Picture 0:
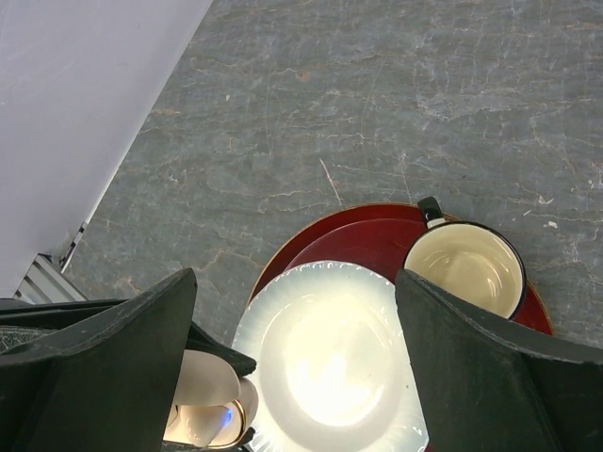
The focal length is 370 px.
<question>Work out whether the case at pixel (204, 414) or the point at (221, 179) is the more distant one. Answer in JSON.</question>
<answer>{"estimate": "point at (221, 179)"}</answer>
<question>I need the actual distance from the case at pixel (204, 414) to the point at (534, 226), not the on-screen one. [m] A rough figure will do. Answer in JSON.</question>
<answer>{"estimate_m": 0.34}</answer>
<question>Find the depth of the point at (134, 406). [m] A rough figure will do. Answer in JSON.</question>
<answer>{"estimate_m": 0.09}</answer>
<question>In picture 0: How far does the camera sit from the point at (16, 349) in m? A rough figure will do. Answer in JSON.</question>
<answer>{"estimate_m": 0.08}</answer>
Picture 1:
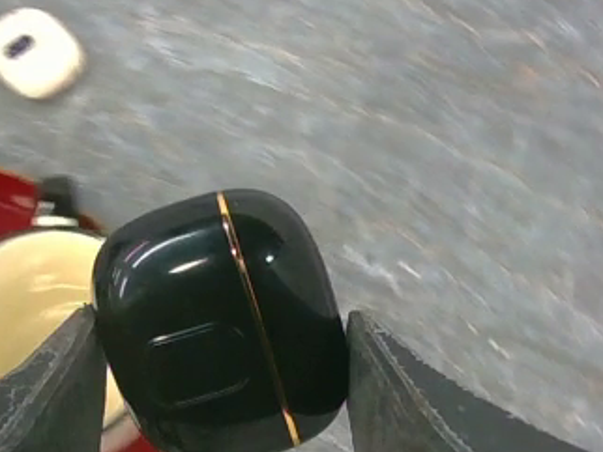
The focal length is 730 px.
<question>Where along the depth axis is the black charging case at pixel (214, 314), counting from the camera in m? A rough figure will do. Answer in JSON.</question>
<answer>{"estimate_m": 0.13}</answer>
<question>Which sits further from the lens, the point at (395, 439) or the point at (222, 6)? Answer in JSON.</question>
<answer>{"estimate": "point at (222, 6)"}</answer>
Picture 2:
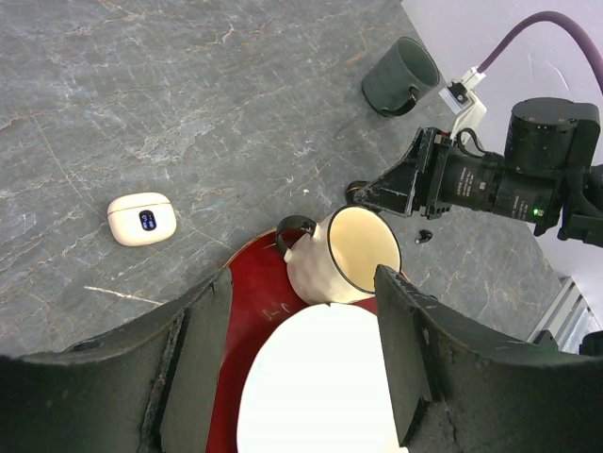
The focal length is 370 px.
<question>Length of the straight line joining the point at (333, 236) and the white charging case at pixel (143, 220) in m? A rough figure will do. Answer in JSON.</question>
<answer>{"estimate_m": 0.19}</answer>
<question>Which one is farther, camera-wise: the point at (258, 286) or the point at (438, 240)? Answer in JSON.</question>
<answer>{"estimate": "point at (438, 240)"}</answer>
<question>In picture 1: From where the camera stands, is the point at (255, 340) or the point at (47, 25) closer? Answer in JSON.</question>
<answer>{"estimate": "point at (255, 340)"}</answer>
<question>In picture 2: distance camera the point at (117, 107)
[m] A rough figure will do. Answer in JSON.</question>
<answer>{"estimate_m": 0.36}</answer>
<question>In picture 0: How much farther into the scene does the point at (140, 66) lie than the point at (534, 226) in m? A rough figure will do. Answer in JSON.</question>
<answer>{"estimate_m": 0.32}</answer>
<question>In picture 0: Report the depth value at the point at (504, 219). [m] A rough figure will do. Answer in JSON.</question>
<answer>{"estimate_m": 0.36}</answer>
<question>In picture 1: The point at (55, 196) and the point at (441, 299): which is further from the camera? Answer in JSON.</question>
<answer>{"estimate": "point at (441, 299)"}</answer>
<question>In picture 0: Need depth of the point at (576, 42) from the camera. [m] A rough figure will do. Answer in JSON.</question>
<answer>{"estimate_m": 0.37}</answer>
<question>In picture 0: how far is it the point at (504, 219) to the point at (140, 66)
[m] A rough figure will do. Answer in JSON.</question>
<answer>{"estimate_m": 0.64}</answer>
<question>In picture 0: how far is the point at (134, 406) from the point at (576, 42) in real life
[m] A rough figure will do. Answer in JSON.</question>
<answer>{"estimate_m": 0.49}</answer>
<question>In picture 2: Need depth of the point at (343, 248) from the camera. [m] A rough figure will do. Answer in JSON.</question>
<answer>{"estimate_m": 0.41}</answer>
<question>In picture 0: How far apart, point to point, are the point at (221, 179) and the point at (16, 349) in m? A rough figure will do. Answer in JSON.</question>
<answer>{"estimate_m": 0.46}</answer>
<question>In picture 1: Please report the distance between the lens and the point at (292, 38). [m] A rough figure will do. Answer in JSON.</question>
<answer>{"estimate_m": 0.45}</answer>
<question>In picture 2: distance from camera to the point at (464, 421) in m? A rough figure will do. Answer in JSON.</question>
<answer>{"estimate_m": 0.06}</answer>
